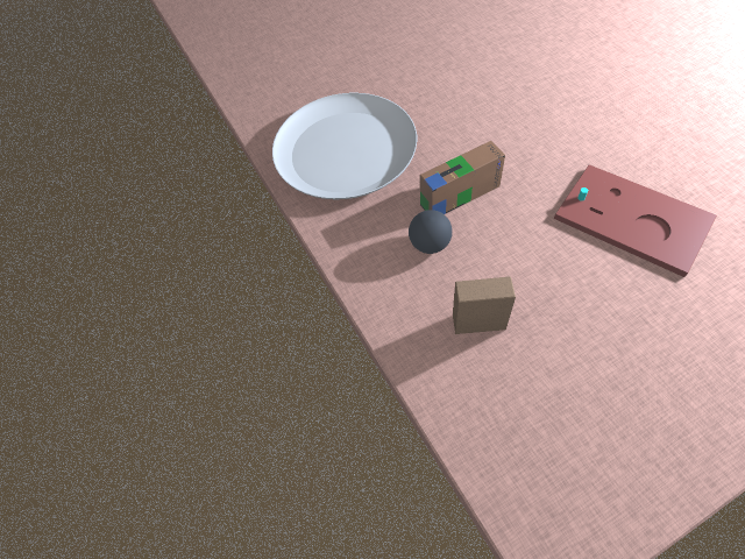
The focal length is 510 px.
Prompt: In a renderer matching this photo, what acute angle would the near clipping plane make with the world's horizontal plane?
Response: 32°.

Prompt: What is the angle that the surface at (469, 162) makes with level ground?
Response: 0°.

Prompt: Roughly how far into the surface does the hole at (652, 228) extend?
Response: 0.004 m.

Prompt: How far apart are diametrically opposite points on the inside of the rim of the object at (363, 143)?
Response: 0.174 m.

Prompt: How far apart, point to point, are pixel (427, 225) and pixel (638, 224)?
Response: 0.225 m.

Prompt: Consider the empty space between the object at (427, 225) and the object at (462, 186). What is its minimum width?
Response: 0.009 m.

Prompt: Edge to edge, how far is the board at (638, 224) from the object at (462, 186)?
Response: 0.070 m.

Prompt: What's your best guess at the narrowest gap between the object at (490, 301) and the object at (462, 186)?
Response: 0.119 m.

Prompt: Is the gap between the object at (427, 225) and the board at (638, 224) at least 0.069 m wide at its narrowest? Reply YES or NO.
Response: YES.

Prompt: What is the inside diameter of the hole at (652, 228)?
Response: 0.036 m.

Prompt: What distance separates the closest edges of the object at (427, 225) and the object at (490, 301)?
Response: 0.065 m.

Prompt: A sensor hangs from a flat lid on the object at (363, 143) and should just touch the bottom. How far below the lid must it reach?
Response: 0.014 m.

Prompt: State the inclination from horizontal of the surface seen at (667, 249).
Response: 0°.

